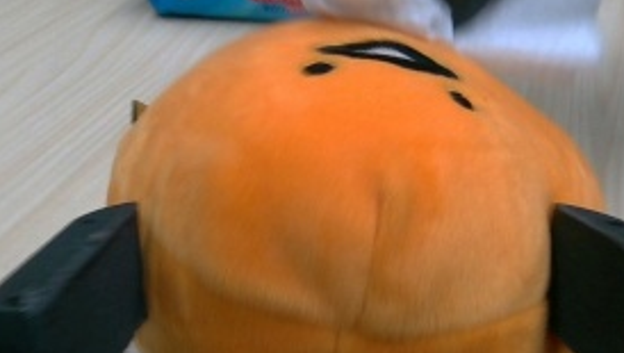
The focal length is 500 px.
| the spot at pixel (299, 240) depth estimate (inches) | 3.0 |
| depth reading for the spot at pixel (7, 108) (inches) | 10.1 |
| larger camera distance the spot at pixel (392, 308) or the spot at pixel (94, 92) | spot at pixel (94, 92) |
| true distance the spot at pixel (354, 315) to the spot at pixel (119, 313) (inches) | 1.5 |
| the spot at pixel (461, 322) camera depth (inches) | 3.1 |
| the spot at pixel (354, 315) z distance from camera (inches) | 2.9 |
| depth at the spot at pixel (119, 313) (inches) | 3.1 |
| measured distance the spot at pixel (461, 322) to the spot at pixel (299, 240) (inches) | 1.1 |
